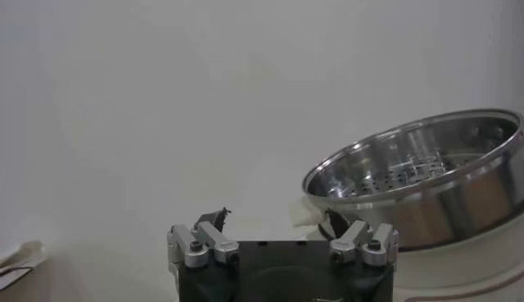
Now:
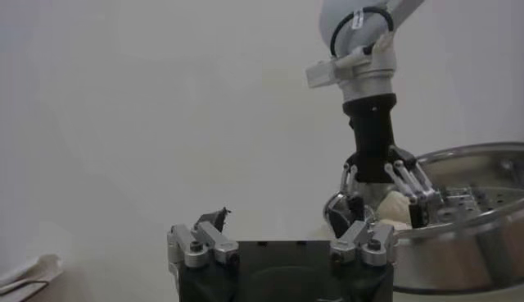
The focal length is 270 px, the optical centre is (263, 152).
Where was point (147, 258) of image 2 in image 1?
[134, 239]
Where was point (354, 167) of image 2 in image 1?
moved
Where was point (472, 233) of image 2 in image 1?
[436, 192]
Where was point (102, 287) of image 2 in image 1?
[90, 270]
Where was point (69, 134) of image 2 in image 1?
[42, 119]
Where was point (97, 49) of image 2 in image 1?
[64, 27]
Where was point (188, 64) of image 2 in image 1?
[164, 42]
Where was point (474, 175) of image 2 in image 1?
[444, 143]
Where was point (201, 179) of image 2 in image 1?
[184, 159]
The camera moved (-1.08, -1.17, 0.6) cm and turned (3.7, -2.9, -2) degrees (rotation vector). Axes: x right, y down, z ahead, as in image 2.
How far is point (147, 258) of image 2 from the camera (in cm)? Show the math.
In image 1: (134, 239)
Lens distortion: small
With the camera's turn undone = (134, 239) rotated by (-3.7, 2.9, 2) degrees = (145, 252)
Disparity in y = 252 - 258 = -6 px, too small to triangulate
Depth: about 66.3 cm
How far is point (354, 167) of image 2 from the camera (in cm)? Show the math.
In image 1: it moved, so can't triangulate
Depth: about 36.3 cm
